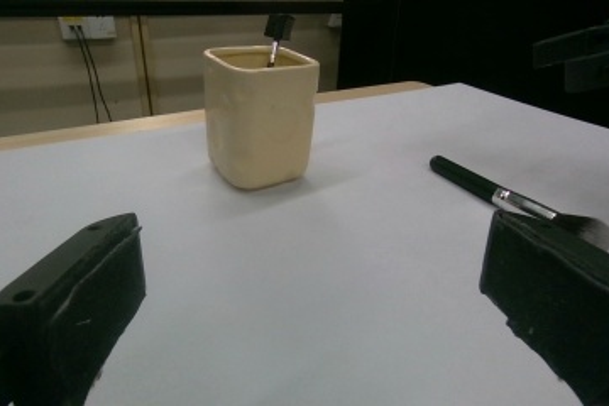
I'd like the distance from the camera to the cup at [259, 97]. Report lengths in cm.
28.1 centimeters.
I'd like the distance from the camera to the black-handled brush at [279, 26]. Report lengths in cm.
34.2 centimeters.
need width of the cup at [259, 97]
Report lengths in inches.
3.7 inches.
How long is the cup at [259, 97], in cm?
13.5 centimeters.
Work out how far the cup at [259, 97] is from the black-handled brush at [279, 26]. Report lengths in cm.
10.5 centimeters.
